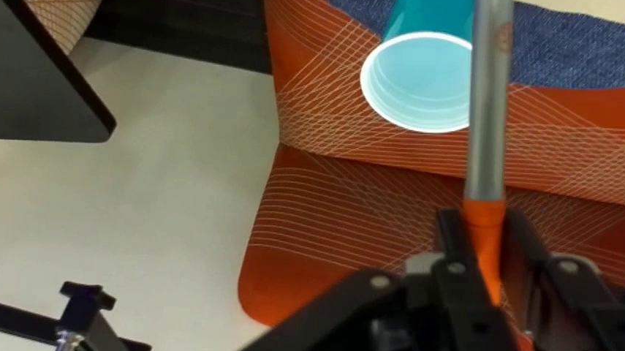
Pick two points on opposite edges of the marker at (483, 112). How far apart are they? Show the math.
True size ≈ 1.0 cm
Opposite edges: (470, 112), (506, 114)
Size in pixels = √((506 - 470)² + (114 - 112)²) = 36 px
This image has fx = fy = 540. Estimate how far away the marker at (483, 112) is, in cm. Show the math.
Distance = focal length × true size / size in pixels = 540 × 1.0 / 36 = 15.0 cm
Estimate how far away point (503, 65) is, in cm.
15.5
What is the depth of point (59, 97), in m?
0.434
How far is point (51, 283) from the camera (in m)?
1.058
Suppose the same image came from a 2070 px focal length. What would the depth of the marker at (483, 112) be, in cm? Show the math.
Distance = focal length × true size / size in pixels = 2070 × 1.0 / 36 = 57.5 cm
